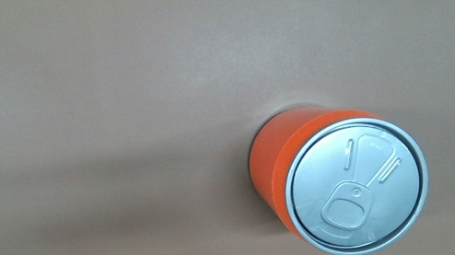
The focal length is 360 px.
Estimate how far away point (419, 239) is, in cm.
64.2
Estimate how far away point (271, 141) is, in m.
0.512
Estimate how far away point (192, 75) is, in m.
0.592
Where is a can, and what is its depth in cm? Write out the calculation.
Pixel: (342, 174)
Edges: (302, 238), (372, 113)
Apparent size = sqrt((372 - 302)**2 + (238 - 113)**2) = 143 px
Physical size ~ 16.5 cm
Depth = focal length * physical size / apparent size = 360 * 16.5 / 143 = 41.5 cm
